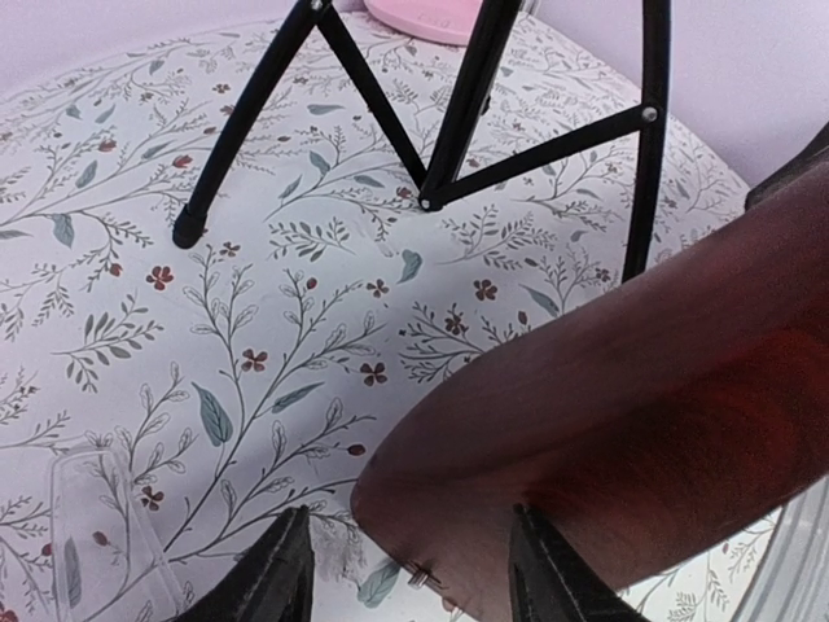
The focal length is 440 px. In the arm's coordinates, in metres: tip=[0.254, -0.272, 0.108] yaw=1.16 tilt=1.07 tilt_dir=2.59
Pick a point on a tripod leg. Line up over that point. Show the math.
Tripod leg: at (496, 18)
Spot straight below the gripper: (356, 549)
Gap right in the picture ≈ 0.033 m
Gap up in the picture ≈ 0.211 m
Picture right, in the arm's axes = (cos(yaw), sin(yaw)) = (cos(1.16), sin(1.16)) = (0.399, 0.917)
Picture up, in the arm's axes = (-sin(yaw), cos(yaw)) = (-0.917, 0.399)
Move = gap right × picture right + gap up × picture up = 0.033 × (0.399, 0.917) + 0.211 × (-0.917, 0.399) = (-0.180, 0.114) m
Goal = tip + move = (0.254, -0.272) + (-0.180, 0.114) = (0.074, -0.158) m
Distance to move = √((-0.180)² + 0.114²) = 0.213 m
Lined up already (within 0.02 m)? 0.213 ≥ 0.02, so no
